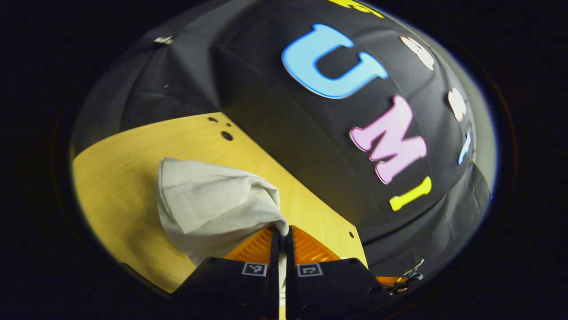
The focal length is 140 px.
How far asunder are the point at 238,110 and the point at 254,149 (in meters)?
0.199

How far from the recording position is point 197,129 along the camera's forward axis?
39.1cm

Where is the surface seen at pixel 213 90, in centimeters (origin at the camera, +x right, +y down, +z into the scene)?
(-31.2, -36.1, 49.2)

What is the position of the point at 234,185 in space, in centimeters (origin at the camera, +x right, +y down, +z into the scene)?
(-4.9, 2.5, 13.0)

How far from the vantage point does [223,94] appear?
497 millimetres

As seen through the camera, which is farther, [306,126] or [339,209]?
[339,209]

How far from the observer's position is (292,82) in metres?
0.413

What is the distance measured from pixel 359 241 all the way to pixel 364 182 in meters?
0.524

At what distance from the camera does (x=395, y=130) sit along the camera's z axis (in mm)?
368

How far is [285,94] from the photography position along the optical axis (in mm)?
445

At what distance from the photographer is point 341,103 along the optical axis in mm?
396

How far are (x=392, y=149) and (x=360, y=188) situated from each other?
250 millimetres

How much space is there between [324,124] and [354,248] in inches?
29.78

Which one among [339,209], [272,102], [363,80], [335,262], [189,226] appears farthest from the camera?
[339,209]

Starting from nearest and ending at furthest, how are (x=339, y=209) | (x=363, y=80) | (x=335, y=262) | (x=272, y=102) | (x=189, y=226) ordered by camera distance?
(x=335, y=262) → (x=189, y=226) → (x=363, y=80) → (x=272, y=102) → (x=339, y=209)

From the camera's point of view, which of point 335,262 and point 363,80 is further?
point 363,80

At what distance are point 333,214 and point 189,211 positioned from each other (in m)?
0.746

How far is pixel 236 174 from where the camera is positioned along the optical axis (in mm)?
140

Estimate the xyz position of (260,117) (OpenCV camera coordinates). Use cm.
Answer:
(-9.6, -20.0, 52.5)

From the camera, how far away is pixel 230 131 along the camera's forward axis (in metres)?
0.552

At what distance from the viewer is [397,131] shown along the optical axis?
365mm

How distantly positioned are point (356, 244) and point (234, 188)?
2.879 ft
